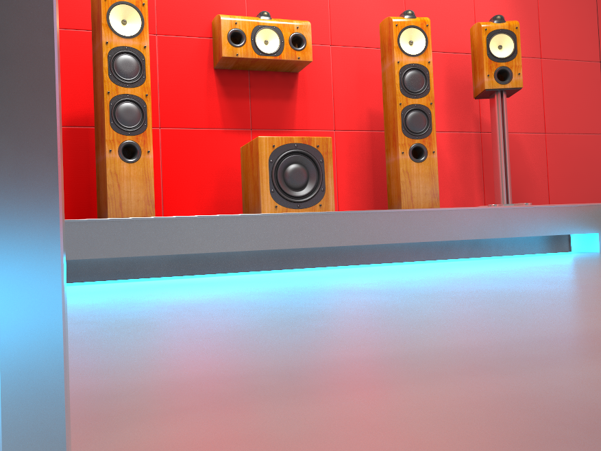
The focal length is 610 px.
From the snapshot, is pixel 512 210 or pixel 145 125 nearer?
pixel 145 125

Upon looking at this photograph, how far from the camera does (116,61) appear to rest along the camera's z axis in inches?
102

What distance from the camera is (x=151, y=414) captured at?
581 millimetres

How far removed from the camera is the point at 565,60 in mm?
4094

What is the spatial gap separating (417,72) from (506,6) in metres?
1.29

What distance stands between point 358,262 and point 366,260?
4cm

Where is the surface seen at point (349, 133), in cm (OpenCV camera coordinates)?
(29, -54, 356)

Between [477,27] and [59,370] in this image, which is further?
[477,27]

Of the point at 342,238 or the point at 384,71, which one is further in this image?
the point at 384,71

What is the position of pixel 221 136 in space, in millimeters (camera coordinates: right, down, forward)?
(-431, -489, 3305)

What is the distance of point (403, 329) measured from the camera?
1012 millimetres

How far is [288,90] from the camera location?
3.44 meters

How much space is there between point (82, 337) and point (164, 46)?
2.47 metres

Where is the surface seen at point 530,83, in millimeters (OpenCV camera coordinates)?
(1510, -929, 3991)

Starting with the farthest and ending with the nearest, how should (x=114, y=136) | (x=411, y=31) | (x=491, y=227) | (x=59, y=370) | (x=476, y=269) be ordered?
(x=411, y=31), (x=491, y=227), (x=114, y=136), (x=476, y=269), (x=59, y=370)

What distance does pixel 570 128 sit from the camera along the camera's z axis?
4090 millimetres

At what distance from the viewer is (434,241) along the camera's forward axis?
3047 millimetres

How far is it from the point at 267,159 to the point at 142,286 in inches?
34.8

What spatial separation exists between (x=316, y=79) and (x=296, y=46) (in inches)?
8.8

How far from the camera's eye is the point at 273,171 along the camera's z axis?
9.01 feet

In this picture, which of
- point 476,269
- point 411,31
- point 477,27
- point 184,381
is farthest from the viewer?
point 477,27

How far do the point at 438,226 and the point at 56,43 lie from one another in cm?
269

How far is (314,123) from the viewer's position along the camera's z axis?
3.49m
